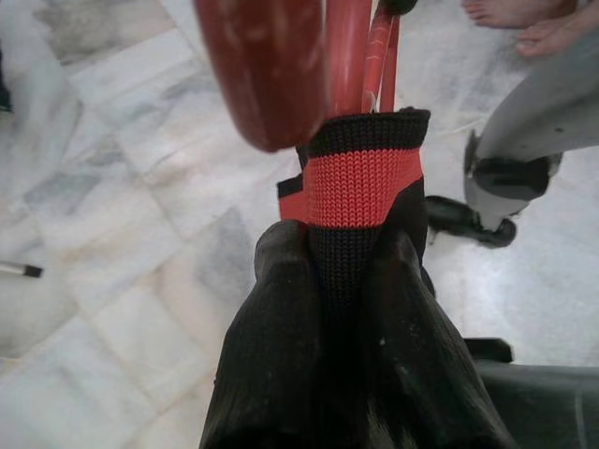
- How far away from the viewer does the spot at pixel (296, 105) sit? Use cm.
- 7.2 centimeters
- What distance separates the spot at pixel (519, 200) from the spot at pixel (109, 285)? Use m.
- 0.792 meters
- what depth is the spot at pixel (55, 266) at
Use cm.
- 84.3 centimeters
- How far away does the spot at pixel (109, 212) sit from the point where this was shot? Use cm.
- 85.8 centimeters
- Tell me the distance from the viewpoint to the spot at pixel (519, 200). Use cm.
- 40.9 centimeters
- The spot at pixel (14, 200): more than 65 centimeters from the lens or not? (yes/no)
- Yes
